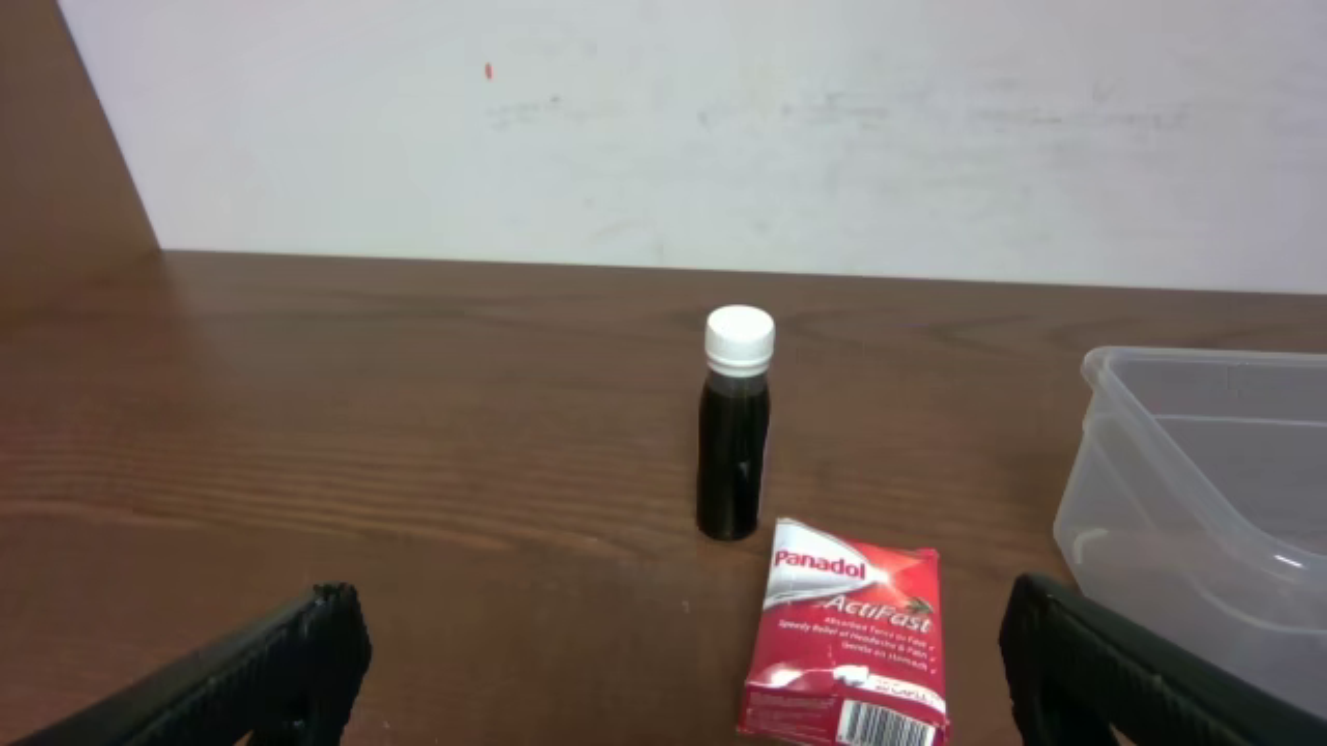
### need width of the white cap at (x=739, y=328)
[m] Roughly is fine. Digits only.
0.03

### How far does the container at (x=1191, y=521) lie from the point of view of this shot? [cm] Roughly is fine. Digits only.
24

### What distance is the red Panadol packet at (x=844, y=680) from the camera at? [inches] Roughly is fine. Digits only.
9

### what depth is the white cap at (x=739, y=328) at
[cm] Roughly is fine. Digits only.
29

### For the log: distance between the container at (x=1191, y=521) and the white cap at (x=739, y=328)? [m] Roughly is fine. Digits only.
0.18

